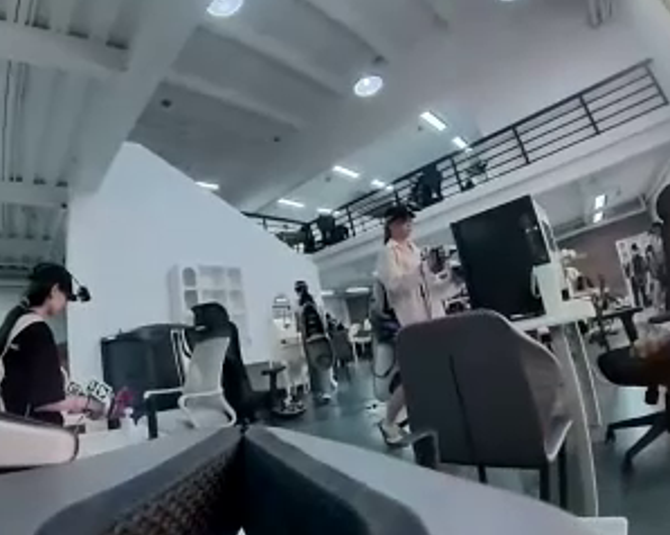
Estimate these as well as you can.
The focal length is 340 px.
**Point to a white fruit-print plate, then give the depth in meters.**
I don't see any white fruit-print plate in this image.

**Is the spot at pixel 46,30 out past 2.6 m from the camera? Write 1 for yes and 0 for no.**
0

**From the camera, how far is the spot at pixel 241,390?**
2.14 m

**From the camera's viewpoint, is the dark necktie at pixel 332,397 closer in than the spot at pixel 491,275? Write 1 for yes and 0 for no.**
I don't see the dark necktie anywhere in the frame.

